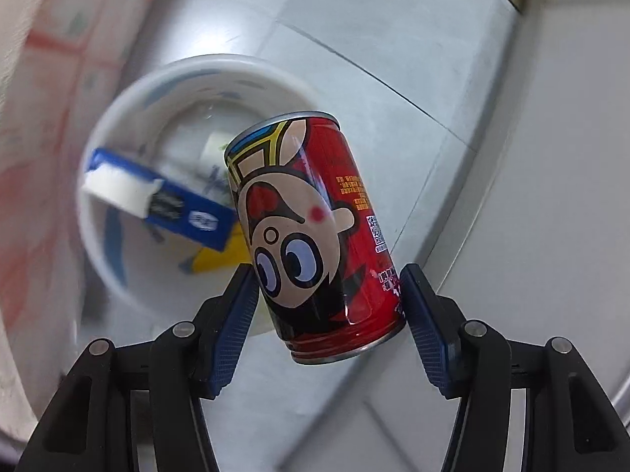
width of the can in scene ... 4.6 cm
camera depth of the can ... 9.4 cm
